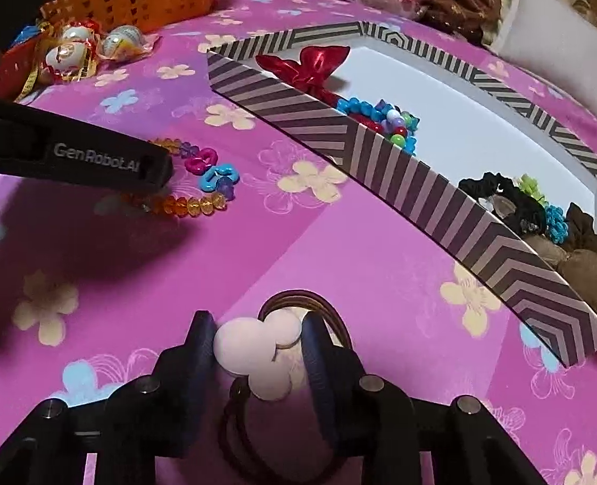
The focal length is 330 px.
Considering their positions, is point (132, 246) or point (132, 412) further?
point (132, 246)

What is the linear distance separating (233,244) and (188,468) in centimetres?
10.1

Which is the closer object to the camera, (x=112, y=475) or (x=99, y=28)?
(x=112, y=475)

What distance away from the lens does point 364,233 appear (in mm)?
166

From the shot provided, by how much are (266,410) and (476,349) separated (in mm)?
97

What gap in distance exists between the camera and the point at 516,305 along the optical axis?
0.457ft

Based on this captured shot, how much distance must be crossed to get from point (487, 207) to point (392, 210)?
2.61 inches

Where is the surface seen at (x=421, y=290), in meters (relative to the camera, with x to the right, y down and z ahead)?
(0.059, 0.022, 0.148)

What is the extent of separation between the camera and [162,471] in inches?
3.44

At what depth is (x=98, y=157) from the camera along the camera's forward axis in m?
0.086

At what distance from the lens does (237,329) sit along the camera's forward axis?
4.65 inches

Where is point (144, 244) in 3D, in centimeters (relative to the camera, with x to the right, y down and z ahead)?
(-7.5, 0.1, 14.7)

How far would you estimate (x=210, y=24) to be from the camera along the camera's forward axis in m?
0.403

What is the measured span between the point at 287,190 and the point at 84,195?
12.1cm

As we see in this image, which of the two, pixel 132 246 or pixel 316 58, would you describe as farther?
pixel 316 58

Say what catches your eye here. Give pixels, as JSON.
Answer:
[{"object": "brown hair tie", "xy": [265, 357]}]

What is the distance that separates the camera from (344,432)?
0.214 feet

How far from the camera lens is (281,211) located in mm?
170
